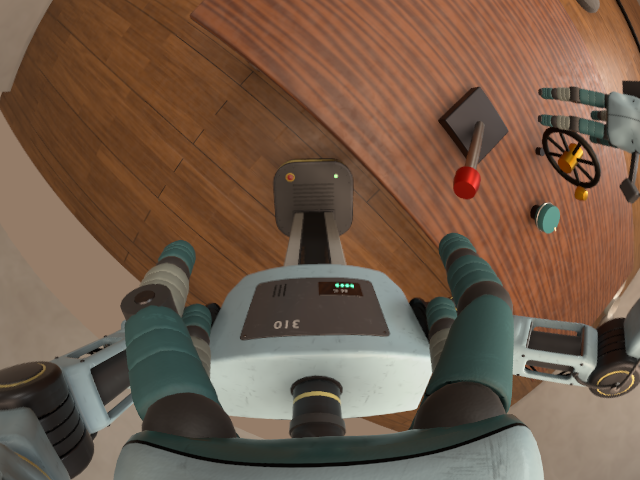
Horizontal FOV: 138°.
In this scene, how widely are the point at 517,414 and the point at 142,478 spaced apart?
17.070 feet

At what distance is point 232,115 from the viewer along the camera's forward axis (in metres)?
1.455

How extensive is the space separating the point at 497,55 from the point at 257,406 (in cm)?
124.7

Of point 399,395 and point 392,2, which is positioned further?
point 392,2

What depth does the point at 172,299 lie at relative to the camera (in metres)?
0.072

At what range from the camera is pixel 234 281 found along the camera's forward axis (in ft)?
6.233

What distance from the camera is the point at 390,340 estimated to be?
311mm

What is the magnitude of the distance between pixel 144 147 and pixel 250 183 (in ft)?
2.756

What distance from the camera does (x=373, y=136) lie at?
0.799 meters

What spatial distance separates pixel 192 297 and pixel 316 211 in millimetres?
1297

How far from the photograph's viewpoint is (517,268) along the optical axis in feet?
3.326

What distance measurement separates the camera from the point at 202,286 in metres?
1.915

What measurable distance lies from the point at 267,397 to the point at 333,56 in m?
0.886

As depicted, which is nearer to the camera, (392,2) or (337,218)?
(392,2)

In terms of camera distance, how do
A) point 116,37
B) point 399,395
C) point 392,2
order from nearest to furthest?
point 399,395 < point 392,2 < point 116,37

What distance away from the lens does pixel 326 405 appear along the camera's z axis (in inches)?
10.29

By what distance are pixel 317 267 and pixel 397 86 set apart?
2.151ft

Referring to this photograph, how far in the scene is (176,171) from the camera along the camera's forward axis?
157.1 centimetres

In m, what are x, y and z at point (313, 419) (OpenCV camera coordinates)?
(-0.007, 0.192, 0.239)

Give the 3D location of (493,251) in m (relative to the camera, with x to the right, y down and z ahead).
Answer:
(0.747, 0.049, 0.973)

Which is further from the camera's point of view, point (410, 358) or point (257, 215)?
point (257, 215)

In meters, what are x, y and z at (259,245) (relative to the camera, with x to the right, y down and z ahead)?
(-0.416, 0.038, 1.793)

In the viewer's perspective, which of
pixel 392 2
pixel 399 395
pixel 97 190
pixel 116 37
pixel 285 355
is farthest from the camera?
pixel 97 190
